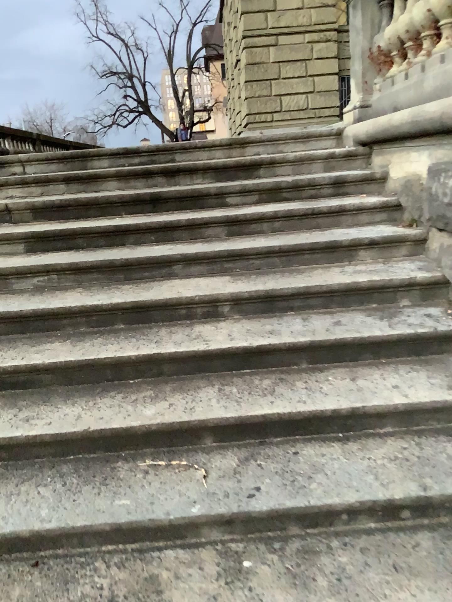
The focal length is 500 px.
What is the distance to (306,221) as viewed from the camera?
288 centimetres

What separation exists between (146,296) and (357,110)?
2.46 metres

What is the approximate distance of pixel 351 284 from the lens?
2.36 meters

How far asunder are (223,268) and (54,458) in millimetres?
1218

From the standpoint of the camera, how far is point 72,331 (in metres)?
2.26

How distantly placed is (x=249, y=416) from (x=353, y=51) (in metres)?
3.17

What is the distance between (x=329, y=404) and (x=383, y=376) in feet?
1.03

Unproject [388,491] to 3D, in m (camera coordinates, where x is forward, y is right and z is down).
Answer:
(1.54, 0.51, 0.61)

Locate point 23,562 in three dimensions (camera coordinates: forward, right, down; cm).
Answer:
(155, -63, 84)

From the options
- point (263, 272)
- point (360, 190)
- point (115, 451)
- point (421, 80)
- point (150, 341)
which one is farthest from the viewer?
point (360, 190)

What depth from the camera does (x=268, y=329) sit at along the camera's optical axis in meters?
2.17

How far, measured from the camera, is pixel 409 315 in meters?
2.19

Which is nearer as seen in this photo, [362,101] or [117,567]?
[117,567]

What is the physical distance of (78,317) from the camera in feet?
7.91

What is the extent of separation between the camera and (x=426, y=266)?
95.1 inches

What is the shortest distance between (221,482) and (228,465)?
0.08m

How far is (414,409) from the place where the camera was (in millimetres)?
1829

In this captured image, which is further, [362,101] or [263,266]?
[362,101]

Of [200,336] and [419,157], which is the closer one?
[200,336]

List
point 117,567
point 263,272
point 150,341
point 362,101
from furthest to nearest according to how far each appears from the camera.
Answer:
point 362,101 → point 263,272 → point 150,341 → point 117,567

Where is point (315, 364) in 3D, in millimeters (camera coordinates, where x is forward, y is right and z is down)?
(2092, 380, 295)

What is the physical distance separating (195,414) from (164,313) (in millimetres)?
698

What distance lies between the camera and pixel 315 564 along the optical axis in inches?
57.9
